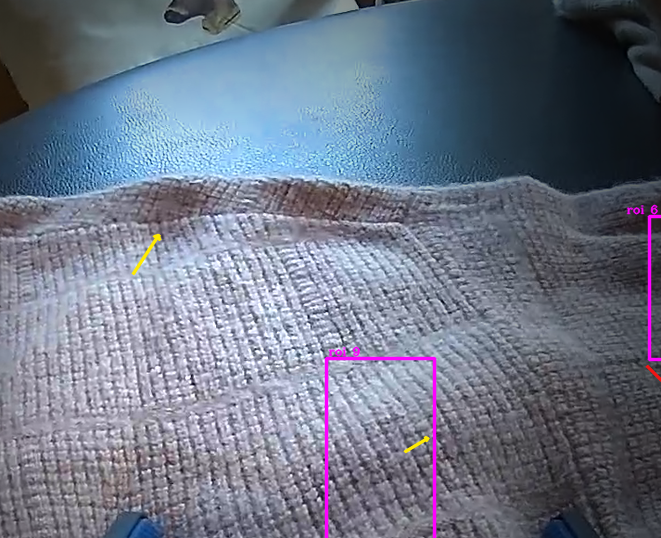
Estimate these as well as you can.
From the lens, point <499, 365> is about 13 cm away.
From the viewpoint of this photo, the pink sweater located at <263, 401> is 13 cm away.
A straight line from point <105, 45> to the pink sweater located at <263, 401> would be 63 cm long.
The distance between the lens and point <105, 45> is 62 cm.
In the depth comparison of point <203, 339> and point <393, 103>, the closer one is point <203, 339>.
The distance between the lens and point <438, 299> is 16 cm.
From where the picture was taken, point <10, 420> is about 13 cm away.
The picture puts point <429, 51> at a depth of 35 cm.
